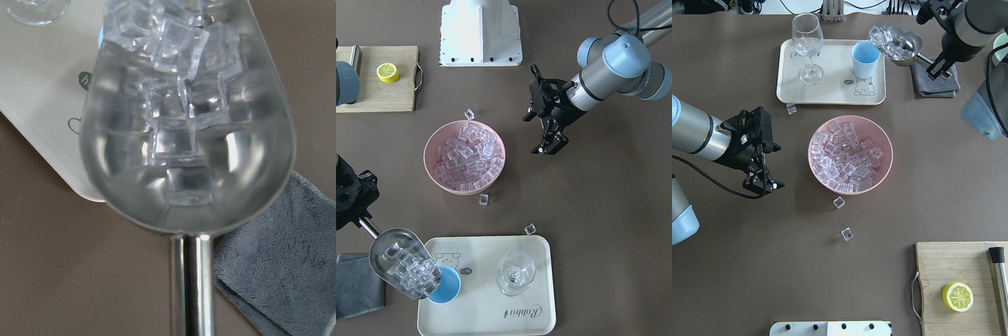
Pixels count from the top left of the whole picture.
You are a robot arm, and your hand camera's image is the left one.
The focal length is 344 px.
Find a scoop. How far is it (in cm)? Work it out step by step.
Pixel: (220, 171)
Edge pixels: (89, 178), (288, 178)
Size in pixels = 288 − 89 = 199 px
Actual size ≈ 9.0 cm
Distance = focal length × actual size / size in pixels = 344 × 9.0 / 199 = 15.6 cm
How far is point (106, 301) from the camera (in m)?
0.301
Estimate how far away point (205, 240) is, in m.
0.115
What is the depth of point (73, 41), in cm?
34.2
